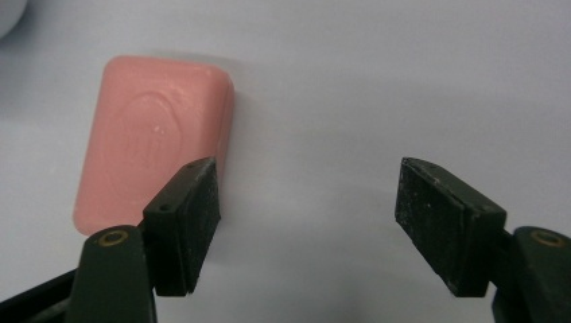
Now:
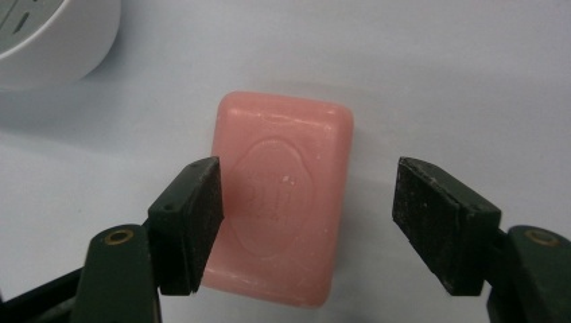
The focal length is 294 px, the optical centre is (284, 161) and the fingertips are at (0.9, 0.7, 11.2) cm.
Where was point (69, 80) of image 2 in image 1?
out of view
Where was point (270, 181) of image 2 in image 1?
[143, 131]
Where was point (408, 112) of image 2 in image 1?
[291, 81]
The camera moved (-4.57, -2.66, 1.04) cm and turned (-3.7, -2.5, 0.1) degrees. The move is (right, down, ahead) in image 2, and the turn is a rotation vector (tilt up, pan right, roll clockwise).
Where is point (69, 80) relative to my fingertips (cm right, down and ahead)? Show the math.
In image 1: out of view, so can't triangulate
Depth by eye ≈ 12.6 cm
Right of the camera ≈ -9.4 cm
Down from the camera ≈ -3.5 cm
From the fingertips = (right, down, depth) − fingertips = (-9.4, -3.5, 12.6) − (0.9, 0.7, 11.2) = (-10.3, -4.2, 1.4) cm
If I closed now, would that point be between the fingertips? no
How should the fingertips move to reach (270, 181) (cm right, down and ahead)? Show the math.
In image 1: (143, 131)
Lens distortion: small
Corrected for the turn = (143, 131) rotated by (3.7, 2.5, -0.1) degrees = (157, 113)
Parallax in x = 157 − 270 = -113 px
Pixels from centre = 157 − 284 = -127 px
Depth = (focal length × move right − pixels from centre × move ahead) ÷ parallax = (294 × (-4.57) − (-127) × 1.04) ÷ (-113) = (-1343.58 − (-132.08)) ÷ (-113) = -1211.5 ÷ (-113) = 10.7 cm
Right of the camera = (x − centre x) × depth ÷ focal length = (270 − 284) × 10.7 ÷ 294 = -0.5 cm
Down from the camera = (y − centre y) × depth ÷ focal length = (181 − 161) × 10.7 ÷ 294 = 0.7 cm
From the fingertips = (right, down, depth) − fingertips = (-0.5, 0.7, 10.7) − (0.9, 0.7, 11.2) = (-1.4, 0.0, -0.5) cm
If I closed now, would that point be between the fingertips? yes
